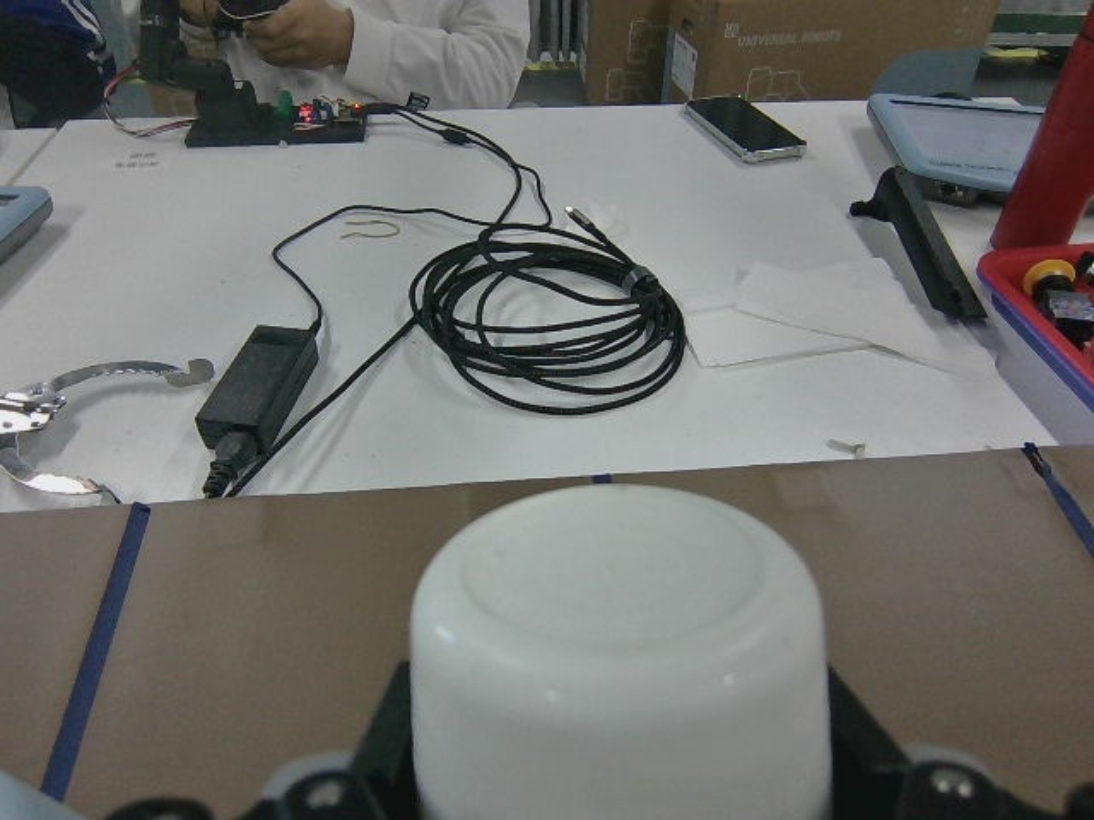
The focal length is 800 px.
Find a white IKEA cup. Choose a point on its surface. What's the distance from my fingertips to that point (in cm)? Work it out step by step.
Where the fingertips would meet: at (609, 696), depth ≈ 16.0 cm
White IKEA cup: at (617, 639), depth ≈ 10.0 cm
Forward = object depth - fingertip depth = 10.0 - 16.0 = -6.0 cm
Right of the fingertips ≈ -0.3 cm
Down from the fingertips ≈ -2.9 cm
Total distance = √(forward² + right² + down²) = √((-6.0)² + (-0.3)² + (-2.9)²) = 6.7 cm
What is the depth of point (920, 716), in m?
0.333
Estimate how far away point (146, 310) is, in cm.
65.9
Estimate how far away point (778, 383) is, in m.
0.604
